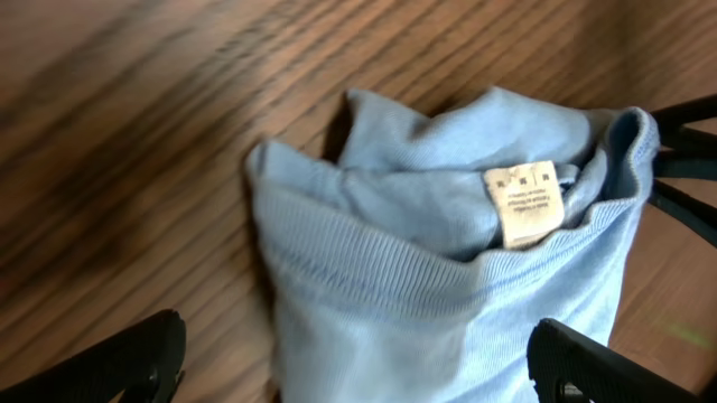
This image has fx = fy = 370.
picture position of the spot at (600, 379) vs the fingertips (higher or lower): lower
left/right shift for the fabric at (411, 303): right: 1.7 cm
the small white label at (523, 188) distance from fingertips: 7.5 cm
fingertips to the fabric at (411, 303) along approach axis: 1.9 cm
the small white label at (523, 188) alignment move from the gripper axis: right: 5.7 cm, up: 2.1 cm
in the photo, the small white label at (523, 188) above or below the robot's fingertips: above
